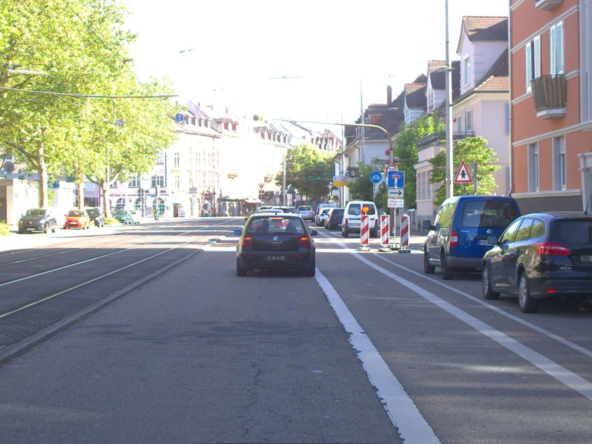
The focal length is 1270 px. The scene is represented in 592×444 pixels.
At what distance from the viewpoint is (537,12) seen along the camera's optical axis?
1574 inches

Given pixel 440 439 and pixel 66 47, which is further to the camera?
pixel 66 47

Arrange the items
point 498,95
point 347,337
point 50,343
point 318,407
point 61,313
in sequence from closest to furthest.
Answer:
point 318,407
point 50,343
point 347,337
point 61,313
point 498,95

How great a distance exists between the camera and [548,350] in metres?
14.0

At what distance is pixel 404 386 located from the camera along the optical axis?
10.9 meters

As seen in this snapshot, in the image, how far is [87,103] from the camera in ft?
215

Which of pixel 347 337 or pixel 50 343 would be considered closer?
pixel 50 343

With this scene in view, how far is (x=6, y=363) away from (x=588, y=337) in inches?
289

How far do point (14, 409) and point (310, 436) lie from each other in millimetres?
2396

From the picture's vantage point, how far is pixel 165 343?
1405 centimetres

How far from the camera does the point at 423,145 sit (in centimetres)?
7770

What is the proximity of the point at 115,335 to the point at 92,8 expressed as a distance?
54261 millimetres

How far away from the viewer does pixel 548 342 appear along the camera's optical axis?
48.8ft

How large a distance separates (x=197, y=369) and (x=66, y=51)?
5596cm

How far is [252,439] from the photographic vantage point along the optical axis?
837cm

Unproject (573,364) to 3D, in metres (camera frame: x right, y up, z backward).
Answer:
(2.78, -1.42, -12.74)

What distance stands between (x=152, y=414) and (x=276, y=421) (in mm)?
958

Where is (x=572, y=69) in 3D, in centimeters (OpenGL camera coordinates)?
(776, 427, -3571)

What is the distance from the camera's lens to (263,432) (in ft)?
28.4

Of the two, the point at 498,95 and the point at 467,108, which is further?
the point at 467,108

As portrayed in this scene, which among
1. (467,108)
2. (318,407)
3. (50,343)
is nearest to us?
(318,407)

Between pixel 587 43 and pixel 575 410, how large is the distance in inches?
987

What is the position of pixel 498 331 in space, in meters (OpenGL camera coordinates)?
(2.55, -1.38, -16.03)
